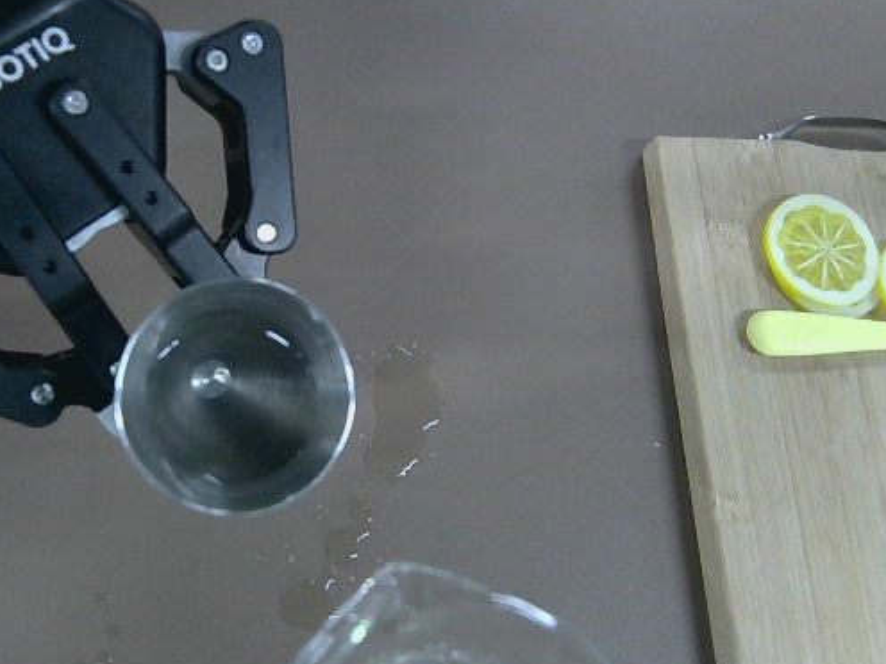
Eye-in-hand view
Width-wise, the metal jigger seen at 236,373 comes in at 4.8 cm.
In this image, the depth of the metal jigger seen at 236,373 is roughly 18.5 cm.
